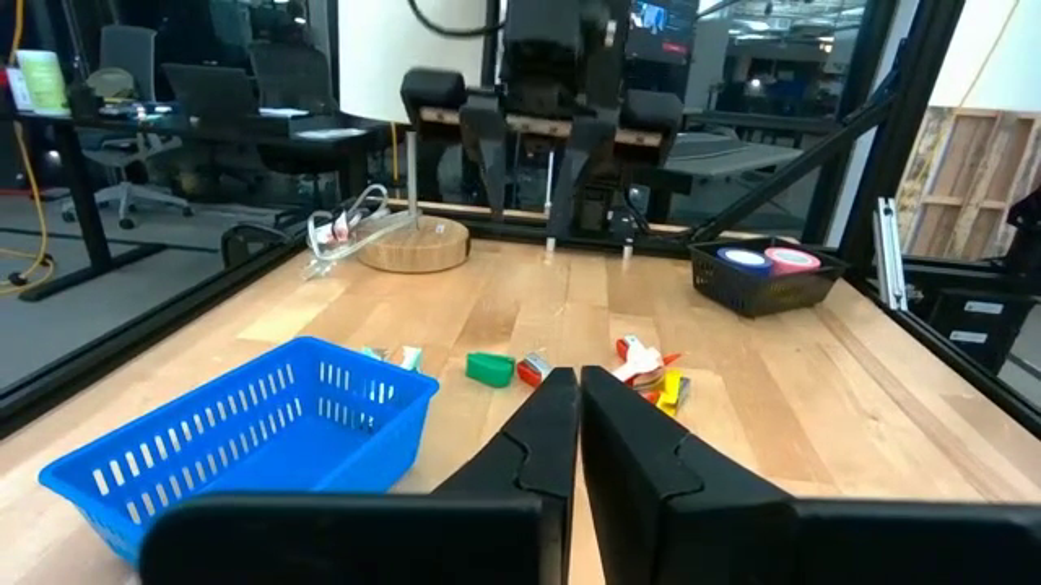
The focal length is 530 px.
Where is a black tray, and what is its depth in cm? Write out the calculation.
Pixel: (757, 294)
Opposite edges: (693, 283), (845, 269)
Apparent span = √((845 − 693)² + (283 − 269)²) = 153 px
Real span ≈ 17.7 cm
Distance from the camera = focal length × real span / apparent span = 530 × 17.7 / 153 = 61.3 cm
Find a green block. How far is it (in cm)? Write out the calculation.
Pixel: (490, 366)
Opposite edges: (467, 366), (512, 373)
Apparent span = √((512 − 467)² + (373 − 366)²) = 46 px
Real span ≈ 3.8 cm
Distance from the camera = focal length × real span / apparent span = 530 × 3.8 / 46 = 43.8 cm
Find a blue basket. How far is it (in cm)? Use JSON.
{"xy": [304, 423], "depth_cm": 35.6}
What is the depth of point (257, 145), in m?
2.184
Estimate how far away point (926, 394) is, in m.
0.465
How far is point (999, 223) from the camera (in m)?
3.214
